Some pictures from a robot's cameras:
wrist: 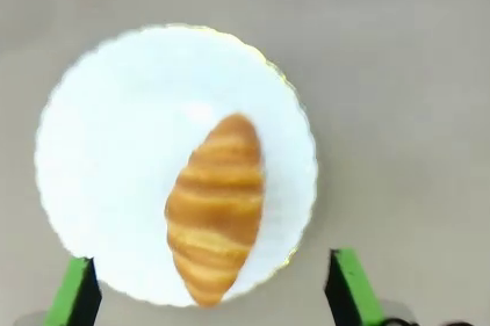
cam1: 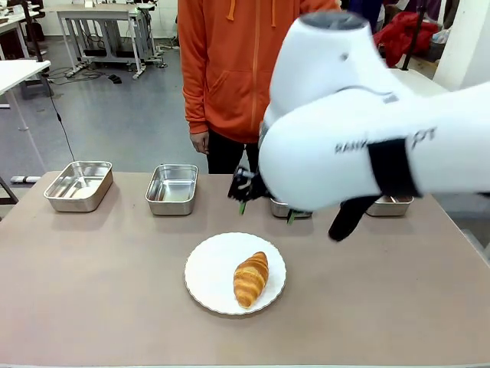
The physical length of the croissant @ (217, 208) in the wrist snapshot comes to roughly 5in.
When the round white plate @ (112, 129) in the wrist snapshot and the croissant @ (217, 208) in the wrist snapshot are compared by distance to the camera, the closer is the croissant.
